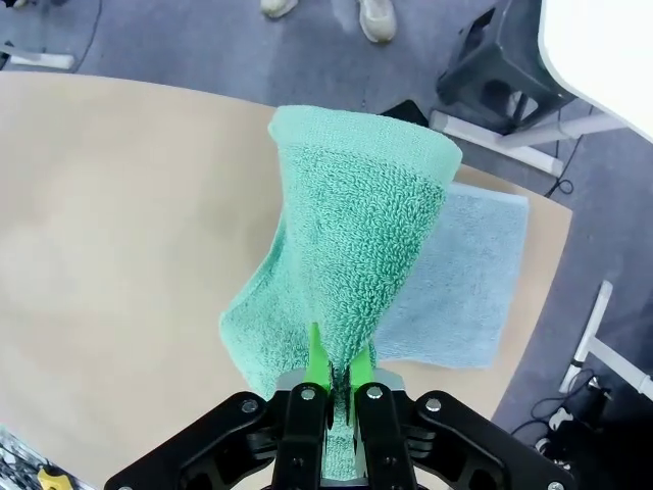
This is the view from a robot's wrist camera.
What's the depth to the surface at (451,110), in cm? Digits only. 113.9
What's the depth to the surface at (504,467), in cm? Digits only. 7.5
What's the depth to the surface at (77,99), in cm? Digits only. 32.5
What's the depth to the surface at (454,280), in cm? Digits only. 32.0
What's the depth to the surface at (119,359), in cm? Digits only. 37.4
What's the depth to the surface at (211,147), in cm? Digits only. 33.0
